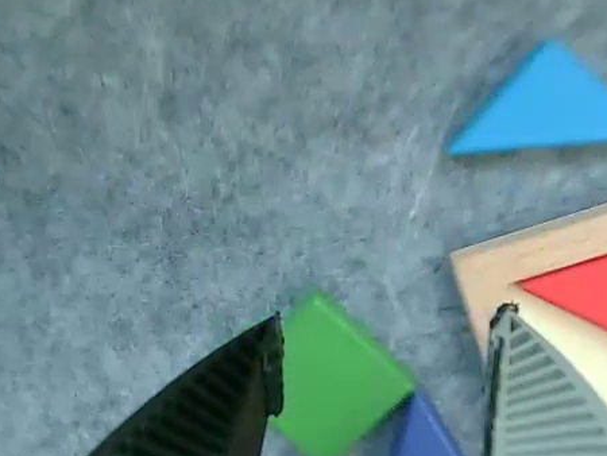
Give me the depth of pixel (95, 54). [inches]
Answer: 6.2 inches
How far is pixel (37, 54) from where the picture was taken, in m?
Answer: 0.158 metres
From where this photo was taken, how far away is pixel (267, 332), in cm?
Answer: 12.2 centimetres
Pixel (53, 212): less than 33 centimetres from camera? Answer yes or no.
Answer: Yes
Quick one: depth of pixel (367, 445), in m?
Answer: 0.167 metres
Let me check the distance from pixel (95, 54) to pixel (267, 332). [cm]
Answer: 8.6 centimetres
